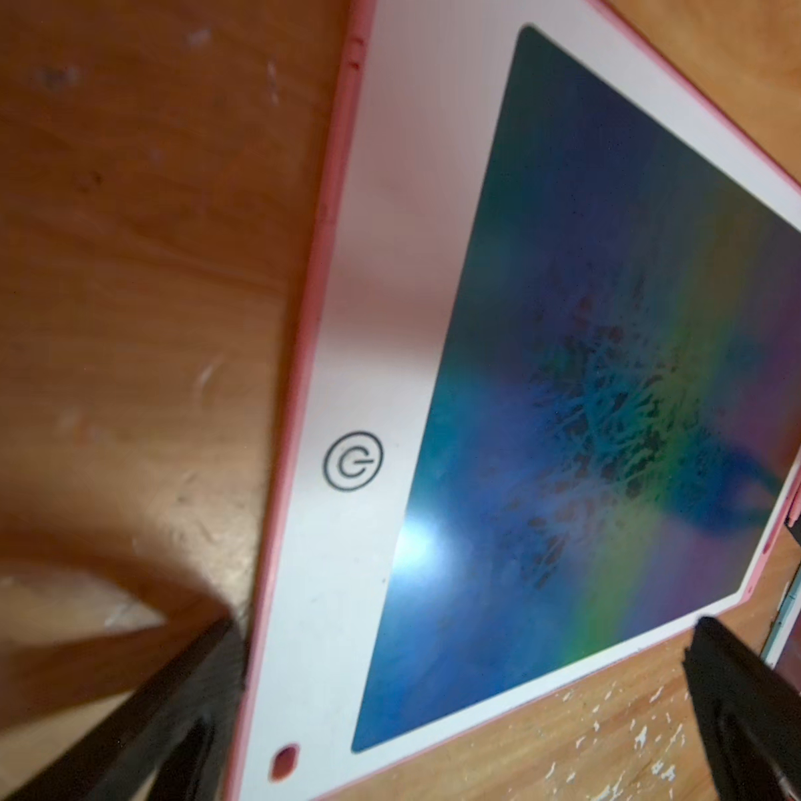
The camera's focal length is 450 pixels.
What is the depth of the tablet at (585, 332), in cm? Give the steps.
Physical span: about 19.7 cm
Endpoints: (525, 702), (634, 36)
Span in pixels = sqrt((634 - 525)^2 + (702 - 36)^2) = 675 px
Distance = focal length * physical span / span in pixels = 450 * 19.7 / 675 = 13.1 cm
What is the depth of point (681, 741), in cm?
29.9
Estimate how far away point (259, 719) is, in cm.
10.3
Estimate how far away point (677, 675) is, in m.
0.26
